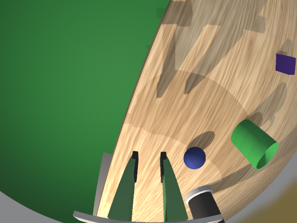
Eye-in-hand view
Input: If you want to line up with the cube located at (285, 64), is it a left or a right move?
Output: I'm going with right.
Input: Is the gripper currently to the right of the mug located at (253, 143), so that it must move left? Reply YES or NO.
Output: NO
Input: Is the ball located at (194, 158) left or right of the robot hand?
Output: It's right for the ball located at (194, 158).
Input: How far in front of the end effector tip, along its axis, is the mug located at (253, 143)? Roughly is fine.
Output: Roughly 0.03 meters.
